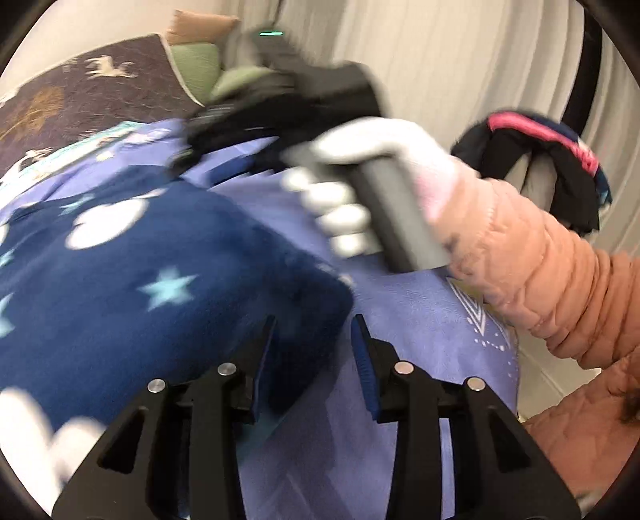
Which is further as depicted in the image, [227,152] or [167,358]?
[227,152]

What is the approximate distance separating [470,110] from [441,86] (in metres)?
0.16

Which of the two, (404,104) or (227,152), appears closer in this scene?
(227,152)

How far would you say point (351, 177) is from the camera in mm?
145

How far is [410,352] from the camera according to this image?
0.497 ft

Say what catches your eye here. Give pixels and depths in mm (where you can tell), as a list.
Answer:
- dark blue fleece garment (132, 280)
- lilac bedsheet (420, 319): 176 mm
- dark patterned quilt (80, 96)

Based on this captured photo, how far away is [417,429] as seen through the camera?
0.162ft

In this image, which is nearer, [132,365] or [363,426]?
[132,365]

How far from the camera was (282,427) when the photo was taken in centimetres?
10.1

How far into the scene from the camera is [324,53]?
86.1cm

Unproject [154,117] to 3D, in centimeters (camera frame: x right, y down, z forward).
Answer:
(-65.1, -56.6, 69.2)

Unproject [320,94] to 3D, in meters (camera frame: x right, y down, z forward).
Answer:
(0.002, -0.103, 0.128)

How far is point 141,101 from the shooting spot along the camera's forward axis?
667mm

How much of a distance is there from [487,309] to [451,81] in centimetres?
102.7

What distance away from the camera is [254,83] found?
0.13 meters

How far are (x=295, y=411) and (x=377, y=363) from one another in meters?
0.06

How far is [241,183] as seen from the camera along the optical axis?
0.895 ft

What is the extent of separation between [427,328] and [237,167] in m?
0.24
